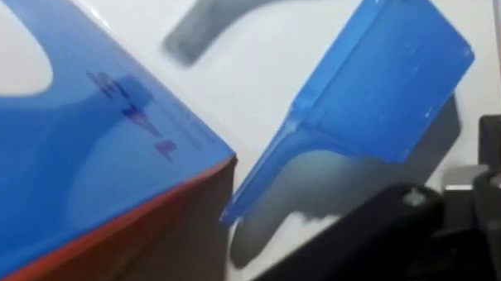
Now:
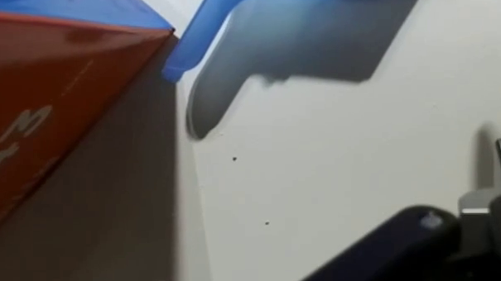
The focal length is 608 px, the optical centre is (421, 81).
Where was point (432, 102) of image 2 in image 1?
hidden
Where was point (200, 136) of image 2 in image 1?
[242, 266]
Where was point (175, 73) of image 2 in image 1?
[230, 219]
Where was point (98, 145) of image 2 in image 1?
[149, 265]
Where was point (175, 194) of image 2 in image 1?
out of view
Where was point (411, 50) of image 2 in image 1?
hidden
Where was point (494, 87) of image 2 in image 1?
out of view
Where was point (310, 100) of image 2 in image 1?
hidden
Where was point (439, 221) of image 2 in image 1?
on the gripper
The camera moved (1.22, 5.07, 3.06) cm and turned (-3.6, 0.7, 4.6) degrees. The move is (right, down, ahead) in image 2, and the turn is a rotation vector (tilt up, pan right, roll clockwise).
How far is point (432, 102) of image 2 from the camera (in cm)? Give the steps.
Same point in image 1: hidden, so can't triangulate
Depth by eye ≈ 26.9 cm
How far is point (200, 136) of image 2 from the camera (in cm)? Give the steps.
Same point in image 1: (242, 266)
Lens distortion: small
Corrected for the turn = (242, 266) rotated by (3.6, -0.7, -4.6) degrees = (251, 239)
Shift in y = 239 − 136 = 103 px
Pixels from centre = 239 − 81 = 158 px
Depth = (focal length × move down − pixels from centre × move ahead) / shift = (608 × 5.07 − 158 × 3.06) / 103 = (3082.56 − 483.48) / 103 = 2599.08 / 103 = 25.2 cm
